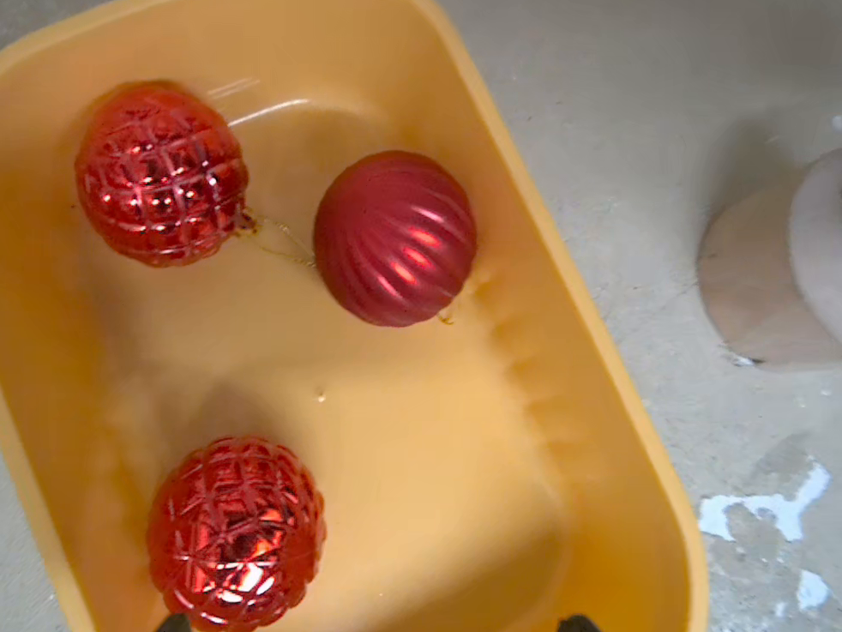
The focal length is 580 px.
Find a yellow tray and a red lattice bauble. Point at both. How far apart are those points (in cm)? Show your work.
Yellow tray: pixel (475, 441), depth ~ 22.9 cm
Red lattice bauble: pixel (235, 537), depth ~ 17.1 cm
Offset in the image plane ~ 8.3 cm
Depth offset = 22.9 - 17.1 = 5.8 cm
Distance = sqrt(offset in the image plane**2 + depth offset**2) = sqrt(8.3**2 + 5.8**2) = 10.1 cm
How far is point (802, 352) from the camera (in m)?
0.219
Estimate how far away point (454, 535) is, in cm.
22.3
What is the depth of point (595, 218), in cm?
25.0
